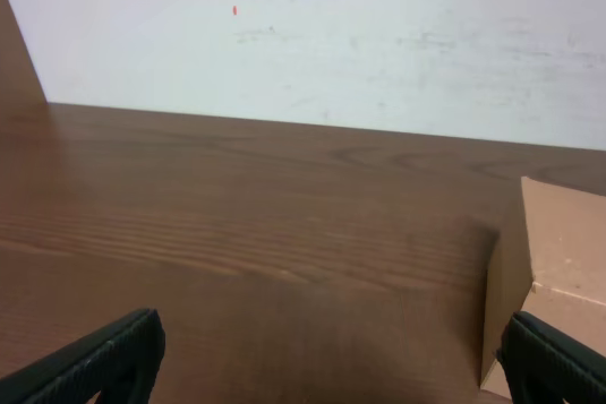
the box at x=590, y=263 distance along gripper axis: 3.9 inches
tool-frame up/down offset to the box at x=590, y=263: Down 2.0 inches
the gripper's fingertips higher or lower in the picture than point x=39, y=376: Higher
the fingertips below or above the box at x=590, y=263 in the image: Below
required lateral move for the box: Right
